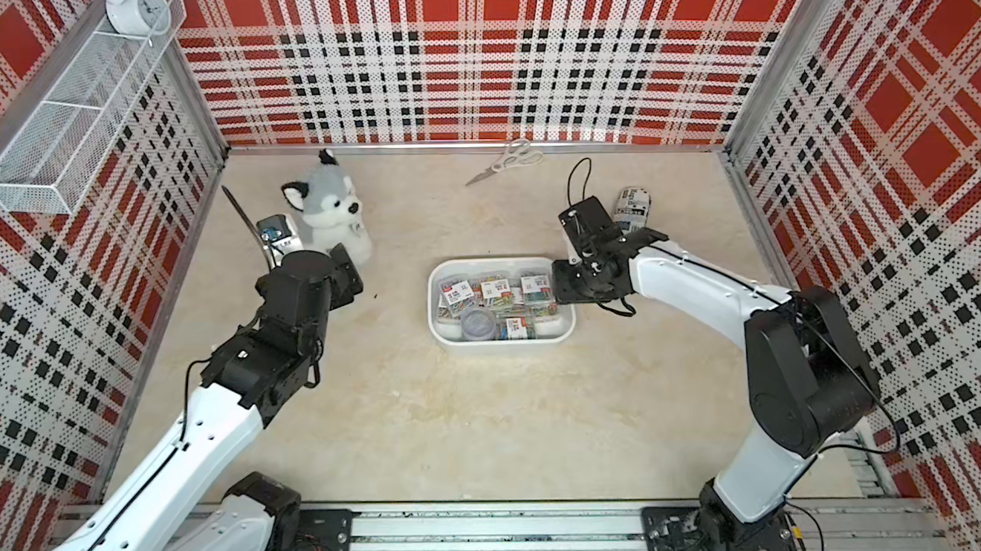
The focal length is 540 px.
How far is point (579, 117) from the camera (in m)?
1.258
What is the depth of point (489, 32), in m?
1.072
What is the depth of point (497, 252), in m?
1.076
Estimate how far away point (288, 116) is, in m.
1.223
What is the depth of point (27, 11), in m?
0.725
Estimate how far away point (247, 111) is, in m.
1.200
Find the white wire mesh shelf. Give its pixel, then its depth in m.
(51, 167), 0.695 m
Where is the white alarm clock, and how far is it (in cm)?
(133, 7), 81.1 cm
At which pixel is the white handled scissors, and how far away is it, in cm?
(518, 151), 122.6 cm
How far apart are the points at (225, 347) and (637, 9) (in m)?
0.904
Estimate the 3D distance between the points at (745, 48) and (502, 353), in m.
0.772
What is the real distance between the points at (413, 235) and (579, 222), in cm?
41.3
